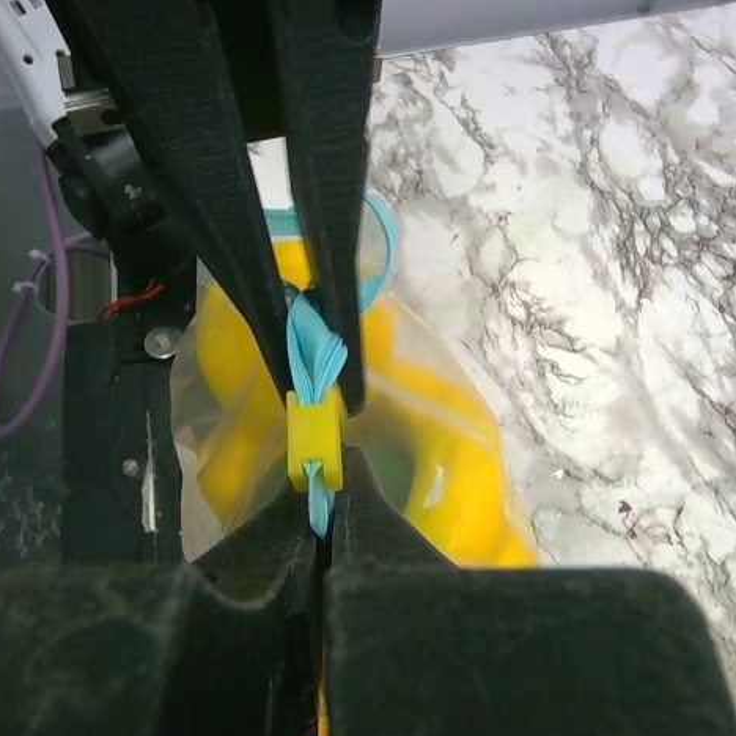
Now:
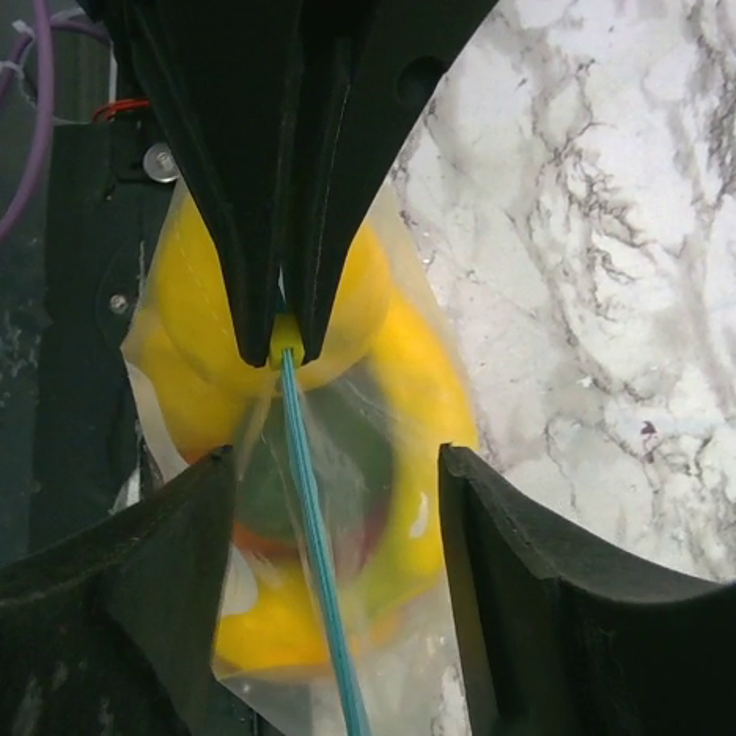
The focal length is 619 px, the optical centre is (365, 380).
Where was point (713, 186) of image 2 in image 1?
[630, 294]
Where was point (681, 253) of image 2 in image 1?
[617, 352]
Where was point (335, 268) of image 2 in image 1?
moved
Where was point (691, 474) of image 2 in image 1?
[673, 542]
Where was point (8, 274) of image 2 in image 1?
[30, 455]
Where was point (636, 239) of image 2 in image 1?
[576, 346]
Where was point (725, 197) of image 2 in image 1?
[643, 301]
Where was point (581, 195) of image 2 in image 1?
[521, 317]
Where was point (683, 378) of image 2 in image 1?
[644, 457]
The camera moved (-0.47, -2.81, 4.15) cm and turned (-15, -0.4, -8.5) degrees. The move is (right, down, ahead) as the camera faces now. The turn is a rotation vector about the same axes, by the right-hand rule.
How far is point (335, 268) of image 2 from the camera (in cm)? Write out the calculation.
In image 1: it moved, so can't triangulate
Estimated depth ~ 13.2 cm
